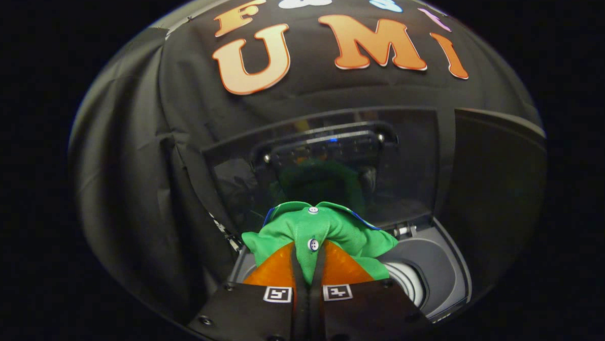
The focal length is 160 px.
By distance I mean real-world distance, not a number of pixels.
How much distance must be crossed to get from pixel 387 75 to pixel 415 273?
688 mm

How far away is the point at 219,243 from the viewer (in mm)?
671

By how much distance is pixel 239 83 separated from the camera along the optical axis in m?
0.501

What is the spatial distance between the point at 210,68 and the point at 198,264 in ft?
3.324

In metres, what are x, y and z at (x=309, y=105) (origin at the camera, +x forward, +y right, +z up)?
(0.520, 0.024, 0.253)

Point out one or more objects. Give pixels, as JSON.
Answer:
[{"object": "washer", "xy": [435, 269]}, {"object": "buttoned shirt", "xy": [319, 234]}, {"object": "lid", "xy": [410, 158]}]

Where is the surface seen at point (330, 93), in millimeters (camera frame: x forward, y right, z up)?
(491, 93, 298)

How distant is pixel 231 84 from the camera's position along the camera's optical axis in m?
0.505

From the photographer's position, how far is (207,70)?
0.477 meters

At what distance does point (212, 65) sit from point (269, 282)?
2.614 ft

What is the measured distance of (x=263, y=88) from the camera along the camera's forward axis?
505mm

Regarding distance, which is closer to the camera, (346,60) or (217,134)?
(346,60)

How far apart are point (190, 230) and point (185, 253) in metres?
0.134

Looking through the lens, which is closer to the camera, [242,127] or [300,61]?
[300,61]

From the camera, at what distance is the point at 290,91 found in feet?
1.653

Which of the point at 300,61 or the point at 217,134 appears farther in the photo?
the point at 217,134

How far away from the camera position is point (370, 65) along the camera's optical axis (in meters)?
0.416

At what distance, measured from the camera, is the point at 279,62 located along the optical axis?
451 mm
